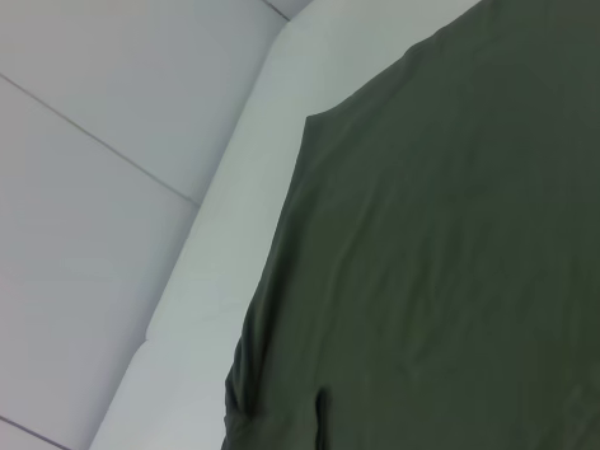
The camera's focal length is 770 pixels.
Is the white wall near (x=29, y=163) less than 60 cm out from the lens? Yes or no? no
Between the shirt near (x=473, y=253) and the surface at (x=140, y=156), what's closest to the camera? shirt near (x=473, y=253)
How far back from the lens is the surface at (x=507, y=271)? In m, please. 0.477
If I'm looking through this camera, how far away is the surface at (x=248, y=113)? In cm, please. 117.0
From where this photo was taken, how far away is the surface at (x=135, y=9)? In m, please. 1.146
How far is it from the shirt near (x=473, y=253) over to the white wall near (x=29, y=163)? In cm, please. 67.9
